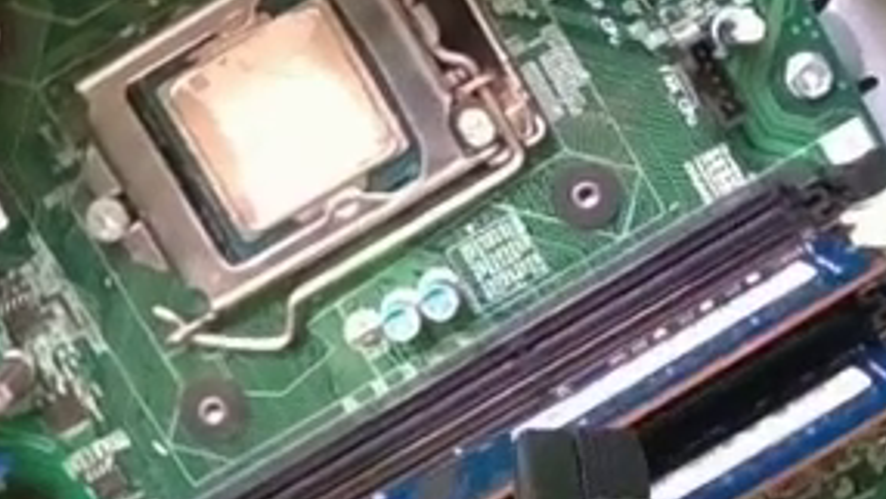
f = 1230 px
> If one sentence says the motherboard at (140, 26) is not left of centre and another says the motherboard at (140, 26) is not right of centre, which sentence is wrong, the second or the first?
the first
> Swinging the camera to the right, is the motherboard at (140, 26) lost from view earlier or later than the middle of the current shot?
earlier
